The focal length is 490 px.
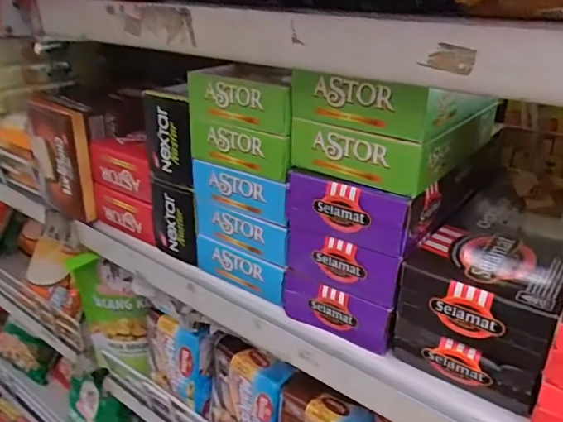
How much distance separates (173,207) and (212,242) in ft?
0.15

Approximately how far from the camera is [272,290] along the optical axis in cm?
35.5

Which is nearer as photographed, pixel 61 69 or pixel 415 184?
pixel 415 184

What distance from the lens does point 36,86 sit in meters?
0.55

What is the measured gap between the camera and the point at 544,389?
0.812 ft

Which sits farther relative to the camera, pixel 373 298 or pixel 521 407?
pixel 373 298

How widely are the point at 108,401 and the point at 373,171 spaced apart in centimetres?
59.2

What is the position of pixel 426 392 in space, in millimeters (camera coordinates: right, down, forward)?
(87, 109, 297)

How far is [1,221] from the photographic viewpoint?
0.78m

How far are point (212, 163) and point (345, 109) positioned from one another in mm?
117

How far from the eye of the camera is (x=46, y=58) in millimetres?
548

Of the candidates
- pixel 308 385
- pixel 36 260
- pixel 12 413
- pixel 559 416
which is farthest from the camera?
pixel 12 413

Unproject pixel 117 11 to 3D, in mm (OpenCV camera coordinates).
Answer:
(-111, -135, 335)

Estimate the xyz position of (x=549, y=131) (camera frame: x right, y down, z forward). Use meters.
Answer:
(0.245, -0.073, 0.453)

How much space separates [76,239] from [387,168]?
0.34 m

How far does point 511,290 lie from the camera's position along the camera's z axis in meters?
0.26

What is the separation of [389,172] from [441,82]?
6.7cm

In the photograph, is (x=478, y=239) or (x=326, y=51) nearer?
(x=326, y=51)

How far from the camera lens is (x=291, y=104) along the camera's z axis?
30.5cm

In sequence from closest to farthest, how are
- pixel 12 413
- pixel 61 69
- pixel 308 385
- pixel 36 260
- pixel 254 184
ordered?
pixel 254 184
pixel 308 385
pixel 61 69
pixel 36 260
pixel 12 413

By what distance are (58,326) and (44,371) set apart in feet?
1.09

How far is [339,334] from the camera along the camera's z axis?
0.33 meters

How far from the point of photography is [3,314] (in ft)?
2.97
